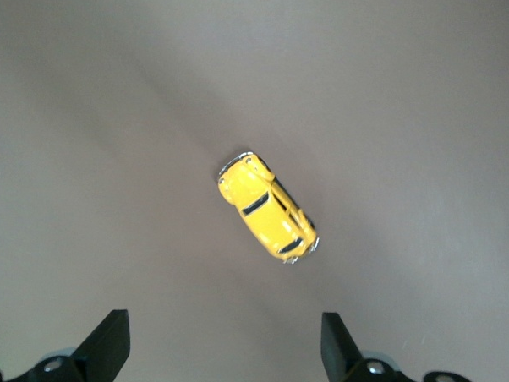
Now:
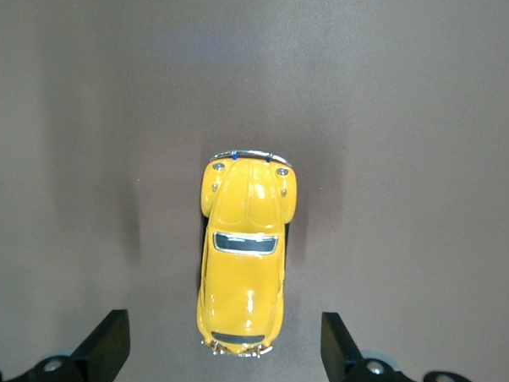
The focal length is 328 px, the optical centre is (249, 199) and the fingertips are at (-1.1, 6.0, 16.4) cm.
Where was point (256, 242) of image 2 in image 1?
[260, 200]
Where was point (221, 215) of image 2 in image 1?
[238, 200]
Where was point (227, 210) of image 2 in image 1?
[239, 196]
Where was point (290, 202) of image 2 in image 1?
[262, 171]
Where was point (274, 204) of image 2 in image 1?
[255, 177]
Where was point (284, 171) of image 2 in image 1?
[249, 159]
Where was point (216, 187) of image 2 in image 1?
[228, 189]
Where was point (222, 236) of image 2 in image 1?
[245, 209]
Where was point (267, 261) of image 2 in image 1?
[269, 204]
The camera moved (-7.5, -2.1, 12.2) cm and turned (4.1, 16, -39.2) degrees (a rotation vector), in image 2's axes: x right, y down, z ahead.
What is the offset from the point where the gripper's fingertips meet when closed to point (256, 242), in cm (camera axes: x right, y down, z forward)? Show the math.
Same point in image 1: (260, 200)
Lens distortion: small
Without the rotation = (260, 200) rotated by (-4.1, -16, 39.2) degrees = (163, 198)
Shift in x = 163 - 256 = -93 px
Pixels from centre = 163 - 249 = -86 px
Depth = (focal length * move right - pixels from centre * move ahead) / shift = (328 * (-7.5) - (-86) * 12.2) / (-93) = (-2460 - (-1049.2)) / (-93) = -1410.8 / (-93) = 15.2 cm
Right of the camera = (x - centre x) * depth / focal length = (256 - 249) * 15.2 / 328 = 0.3 cm
Down from the camera = (y - centre y) * depth / focal length = (242 - 199) * 15.2 / 328 = 2.0 cm
From the fingertips = (right, down, depth) - fingertips = (0.3, 2.0, 15.2) - (-1.1, 6.0, 16.4) = (1.4, -4.0, -1.2) cm
Between the fingers? no
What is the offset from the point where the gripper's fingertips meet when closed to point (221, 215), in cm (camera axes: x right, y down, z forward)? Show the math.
Same point in image 1: (238, 200)
Lens distortion: small
Without the rotation = (238, 200) rotated by (-4.1, -16, 39.2) degrees = (144, 184)
Shift in x = 144 - 221 = -77 px
Pixels from centre = 144 - 249 = -105 px
Depth = (focal length * move right - pixels from centre * move ahead) / shift = (328 * (-7.5) - (-105) * 12.2) / (-77) = (-2460 - (-1281)) / (-77) = -1179 / (-77) = 15.3 cm
Right of the camera = (x - centre x) * depth / focal length = (221 - 249) * 15.3 / 328 = -1.3 cm
Down from the camera = (y - centre y) * depth / focal length = (215 - 199) * 15.3 / 328 = 0.7 cm
From the fingertips = (right, down, depth) - fingertips = (-1.3, 0.7, 15.3) - (-1.1, 6.0, 16.4) = (-0.2, -5.3, -1.1) cm
Between the fingers? no
